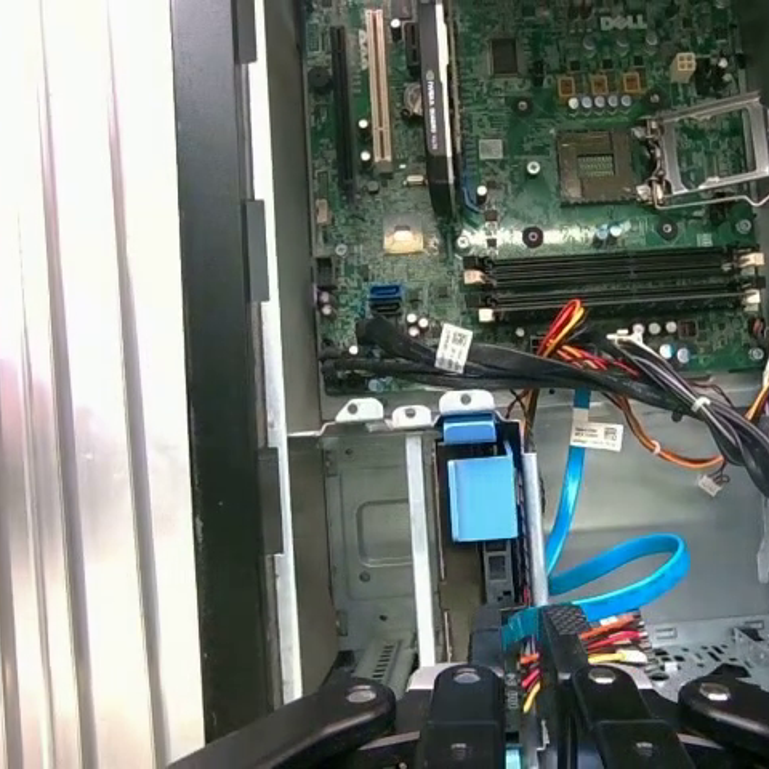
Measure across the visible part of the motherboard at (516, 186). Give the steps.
True size ≈ 22.9 cm
Opposite edges: (313, 186), (732, 186)
Size in pixels = 732 - 313 = 419 px
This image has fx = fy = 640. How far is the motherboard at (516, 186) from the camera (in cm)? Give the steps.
Depth = focal length · true size / size in pixels = 640 · 22.9 / 419 = 35.0 cm
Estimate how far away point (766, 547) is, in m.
0.300
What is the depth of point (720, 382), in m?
0.356
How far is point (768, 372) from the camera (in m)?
0.335
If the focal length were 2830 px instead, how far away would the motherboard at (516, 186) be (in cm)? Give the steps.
Depth = focal length · true size / size in pixels = 2830 · 22.9 / 419 = 154.7 cm
